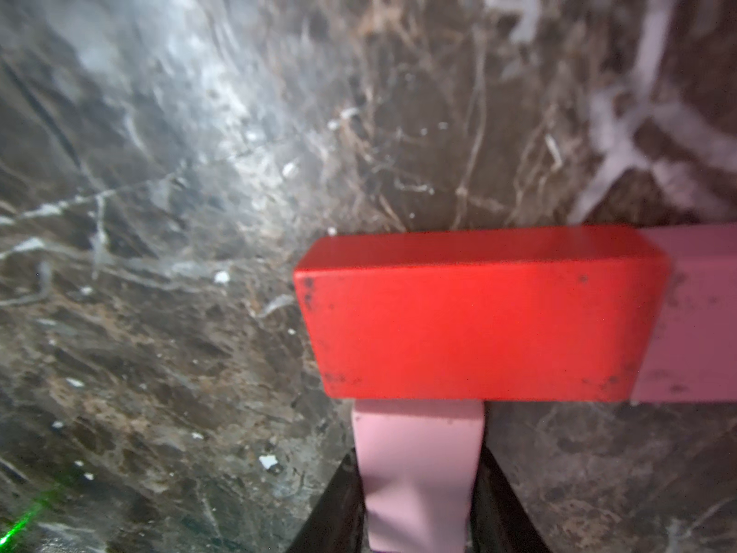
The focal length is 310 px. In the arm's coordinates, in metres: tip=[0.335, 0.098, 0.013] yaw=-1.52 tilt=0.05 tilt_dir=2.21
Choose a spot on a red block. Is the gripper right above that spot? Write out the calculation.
Red block: at (480, 311)
Where the gripper would land: (417, 461)
Error right in the image ≈ 0.011 m
Error up in the image ≈ 0.060 m
Image right, in the arm's axes = (cos(yaw), sin(yaw)) = (cos(-1.52), sin(-1.52)) = (0.051, -0.999)
Image up, in the arm's axes = (-sin(yaw), cos(yaw)) = (0.999, 0.051)
Move = error right × image right + error up × image up = 0.011 × (0.051, -0.999) + 0.060 × (0.999, 0.051) = (0.061, -0.008) m
New position = tip + move = (0.335, 0.098) + (0.061, -0.008) = (0.396, 0.090) m
Length of the move = √(0.061² + (-0.008)²) = 0.062 m
Lined up (within 0.02 m)? 0.062 ≥ 0.02, so no
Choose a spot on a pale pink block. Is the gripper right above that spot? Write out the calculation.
Pale pink block: at (419, 440)
Where the gripper would land: (417, 461)
Error right in the image ≈ 0.000 m
Error up in the image ≈ 0.027 m
Image right, in the arm's axes = (cos(yaw), sin(yaw)) = (cos(-1.52), sin(-1.52)) = (0.051, -0.999)
Image up, in the arm's axes = (-sin(yaw), cos(yaw)) = (0.999, 0.051)
Move = error right × image right + error up × image up = 0.000 × (0.051, -0.999) + 0.027 × (0.999, 0.051) = (0.027, 0.001) m
New position = tip + move = (0.335, 0.098) + (0.027, 0.001) = (0.362, 0.099) m
Length of the move = √(0.027² + 0.001²) = 0.027 m
Lined up (within 0.02 m)? 0.027 ≥ 0.02, so no
